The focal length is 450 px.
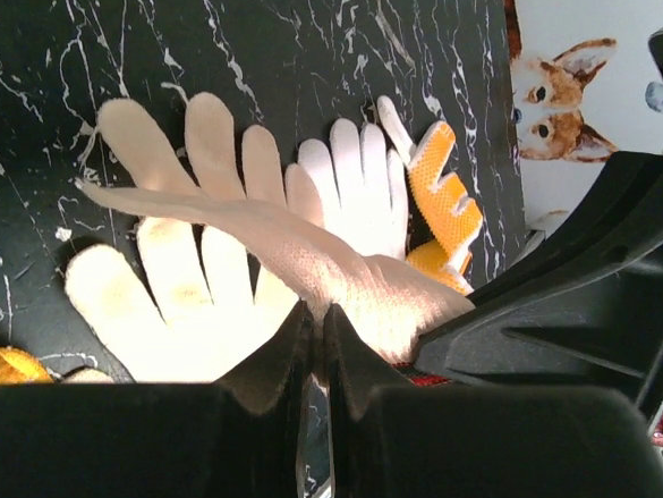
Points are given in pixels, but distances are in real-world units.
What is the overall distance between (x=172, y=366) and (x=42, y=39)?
0.544 feet

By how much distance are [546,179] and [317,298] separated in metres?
0.572

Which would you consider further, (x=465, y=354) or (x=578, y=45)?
(x=578, y=45)

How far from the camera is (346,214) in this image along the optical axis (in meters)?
0.327

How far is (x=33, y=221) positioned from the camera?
188 mm

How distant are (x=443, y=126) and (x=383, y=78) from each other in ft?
0.274

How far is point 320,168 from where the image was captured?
0.306m

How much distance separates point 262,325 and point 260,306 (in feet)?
0.040

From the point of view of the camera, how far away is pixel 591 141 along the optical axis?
56.1cm

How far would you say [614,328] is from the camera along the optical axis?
165 mm

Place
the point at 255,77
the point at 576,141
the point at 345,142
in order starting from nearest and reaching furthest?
the point at 255,77 → the point at 345,142 → the point at 576,141

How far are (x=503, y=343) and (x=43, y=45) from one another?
225 millimetres

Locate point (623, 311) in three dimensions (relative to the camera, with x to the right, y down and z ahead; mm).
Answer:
(107, 23, 164)

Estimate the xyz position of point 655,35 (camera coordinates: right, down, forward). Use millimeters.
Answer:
(124, -82, 173)

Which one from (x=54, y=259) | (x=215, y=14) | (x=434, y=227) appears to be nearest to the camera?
(x=54, y=259)

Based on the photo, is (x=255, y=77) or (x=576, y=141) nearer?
(x=255, y=77)

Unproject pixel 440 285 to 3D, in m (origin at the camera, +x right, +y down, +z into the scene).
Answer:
(0.043, 0.014, 0.177)

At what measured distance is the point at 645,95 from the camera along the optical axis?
507mm

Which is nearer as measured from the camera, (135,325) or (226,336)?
(135,325)

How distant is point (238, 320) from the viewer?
0.885 ft

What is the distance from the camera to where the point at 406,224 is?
1.242ft

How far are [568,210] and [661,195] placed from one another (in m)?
0.510

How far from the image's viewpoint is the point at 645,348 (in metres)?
0.157
